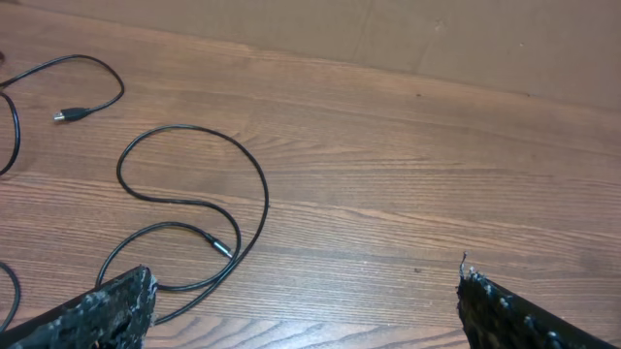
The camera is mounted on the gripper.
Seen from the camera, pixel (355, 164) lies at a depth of 52.5 centimetres.
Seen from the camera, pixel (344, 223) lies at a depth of 45.5 centimetres.
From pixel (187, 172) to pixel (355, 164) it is 26.2 centimetres.
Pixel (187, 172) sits 45.3 centimetres from the camera.
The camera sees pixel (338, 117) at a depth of 58.6 centimetres.
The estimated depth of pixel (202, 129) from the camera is 50.5 centimetres.
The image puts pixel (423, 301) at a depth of 40.8 centimetres.
